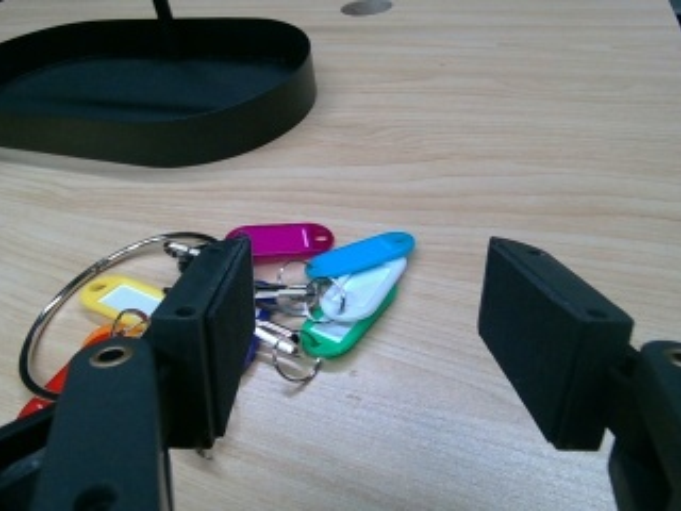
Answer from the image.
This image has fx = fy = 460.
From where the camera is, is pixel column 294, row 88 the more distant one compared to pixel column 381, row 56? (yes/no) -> no
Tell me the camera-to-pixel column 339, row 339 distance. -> 6.4 inches
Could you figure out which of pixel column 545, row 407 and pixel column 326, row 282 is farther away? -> pixel column 326, row 282
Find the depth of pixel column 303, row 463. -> 5.5 inches
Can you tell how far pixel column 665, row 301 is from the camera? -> 6.7 inches
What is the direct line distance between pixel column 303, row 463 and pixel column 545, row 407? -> 3.3 inches
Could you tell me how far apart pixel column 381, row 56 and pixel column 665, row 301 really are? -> 10.4 inches
